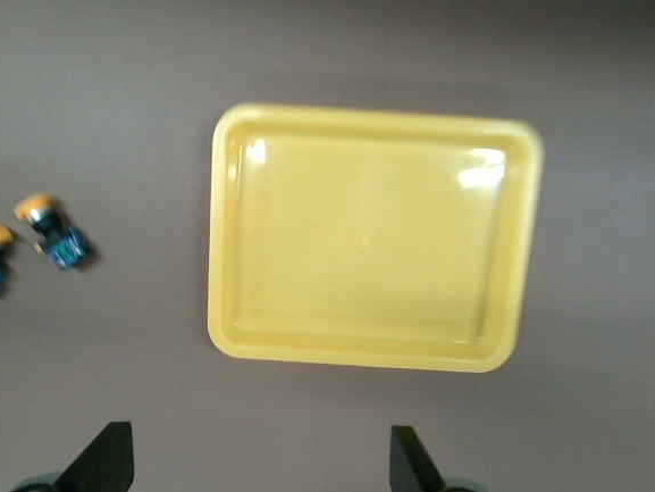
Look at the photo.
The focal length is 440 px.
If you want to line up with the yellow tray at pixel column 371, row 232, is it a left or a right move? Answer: right
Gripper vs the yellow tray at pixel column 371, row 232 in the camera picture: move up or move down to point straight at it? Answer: up
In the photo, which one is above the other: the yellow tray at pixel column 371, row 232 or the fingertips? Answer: the yellow tray at pixel column 371, row 232
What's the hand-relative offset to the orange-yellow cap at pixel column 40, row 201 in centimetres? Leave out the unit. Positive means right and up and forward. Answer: -25.8, +10.2, +31.8
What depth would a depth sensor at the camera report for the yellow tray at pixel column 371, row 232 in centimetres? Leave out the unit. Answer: 48.4
